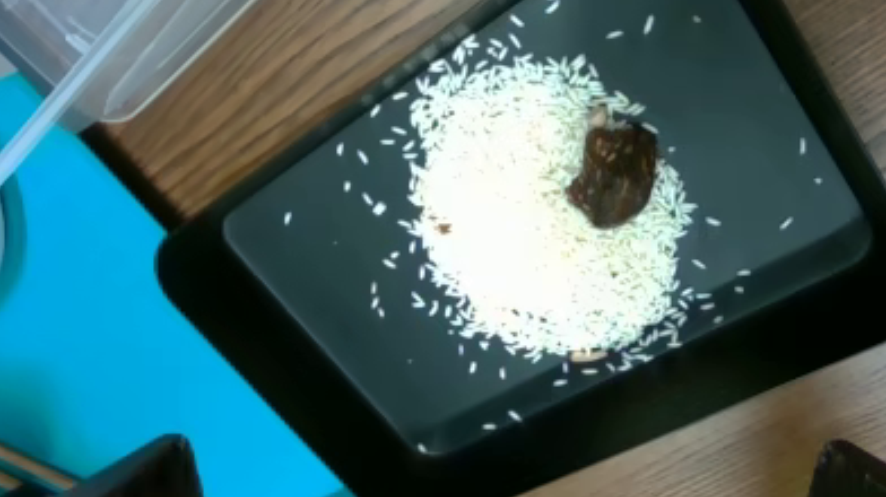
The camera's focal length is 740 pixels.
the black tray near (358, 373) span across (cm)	19.4
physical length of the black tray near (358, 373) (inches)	10.8
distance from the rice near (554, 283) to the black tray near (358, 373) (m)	0.117
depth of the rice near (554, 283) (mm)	330
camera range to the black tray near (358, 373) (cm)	37.3
